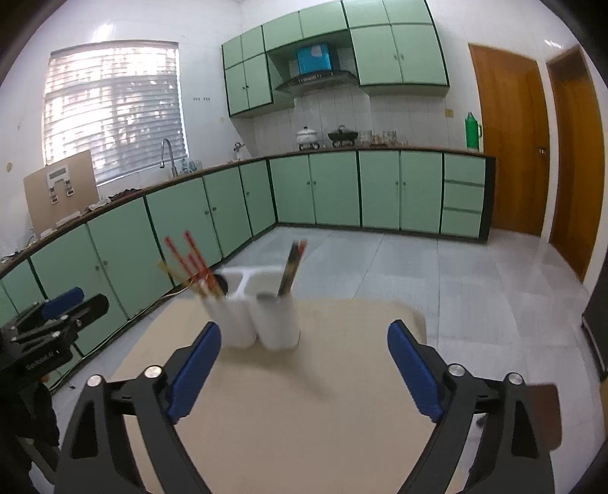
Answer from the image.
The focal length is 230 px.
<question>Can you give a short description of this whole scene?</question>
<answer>A kitchen with green cabinets along its walls is seen from behind a dark gripper with blue pads on its fingers. A beige table in front holds a white container with long, thin items standing in it. There is a window with blinds on the left and wooden doors on the right.</answer>
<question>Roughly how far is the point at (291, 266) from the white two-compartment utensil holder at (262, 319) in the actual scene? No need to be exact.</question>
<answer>5 inches</answer>
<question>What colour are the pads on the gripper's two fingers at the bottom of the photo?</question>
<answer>The pads are blue.</answer>
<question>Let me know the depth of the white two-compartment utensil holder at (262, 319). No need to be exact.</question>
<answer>13 inches</answer>
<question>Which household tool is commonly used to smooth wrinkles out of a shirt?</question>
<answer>An iron</answer>
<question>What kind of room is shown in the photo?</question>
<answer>It is a kitchen.</answer>
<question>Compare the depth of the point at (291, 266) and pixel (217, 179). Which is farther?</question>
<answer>pixel (217, 179)</answer>
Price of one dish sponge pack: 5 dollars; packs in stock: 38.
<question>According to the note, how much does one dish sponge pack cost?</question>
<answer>5 dollars</answer>
